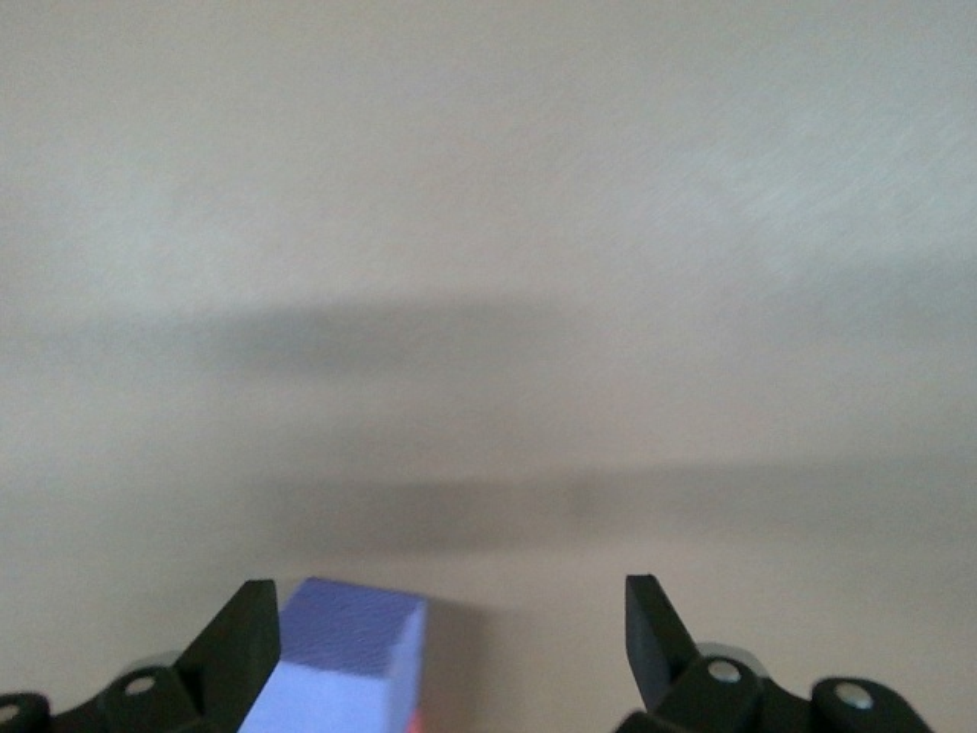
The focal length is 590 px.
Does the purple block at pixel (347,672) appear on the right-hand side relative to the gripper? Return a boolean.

false

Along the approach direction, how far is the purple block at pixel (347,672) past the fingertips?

Approximately 47 mm.

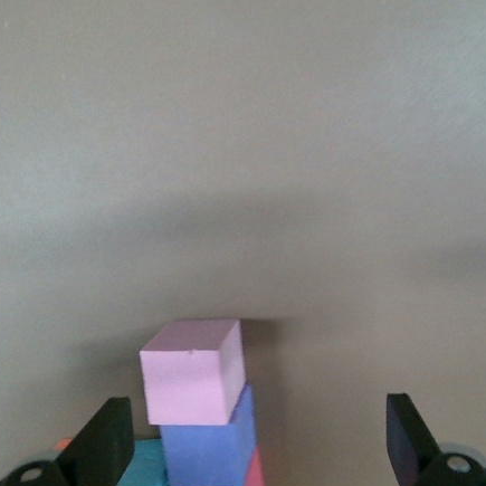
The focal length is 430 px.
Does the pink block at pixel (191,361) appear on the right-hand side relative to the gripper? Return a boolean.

false

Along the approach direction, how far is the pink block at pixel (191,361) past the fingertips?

Approximately 140 mm.

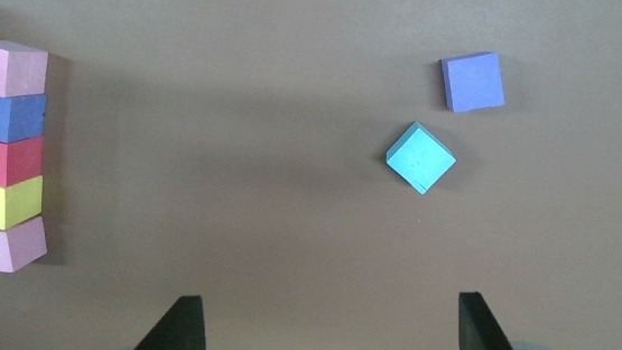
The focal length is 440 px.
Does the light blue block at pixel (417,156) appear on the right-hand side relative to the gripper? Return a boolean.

true

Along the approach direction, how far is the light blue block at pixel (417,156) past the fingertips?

Approximately 361 mm.

